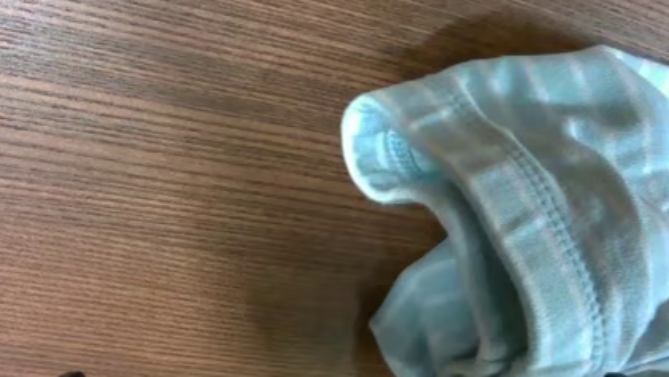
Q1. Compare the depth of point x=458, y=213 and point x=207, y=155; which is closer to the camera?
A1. Point x=458, y=213

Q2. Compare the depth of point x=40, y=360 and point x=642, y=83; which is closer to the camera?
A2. Point x=642, y=83

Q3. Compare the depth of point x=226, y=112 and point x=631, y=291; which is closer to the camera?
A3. Point x=631, y=291

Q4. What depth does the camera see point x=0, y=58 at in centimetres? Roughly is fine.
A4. 13 cm

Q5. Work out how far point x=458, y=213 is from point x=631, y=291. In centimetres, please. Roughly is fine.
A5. 4 cm

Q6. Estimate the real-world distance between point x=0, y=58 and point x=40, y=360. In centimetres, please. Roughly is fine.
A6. 9 cm

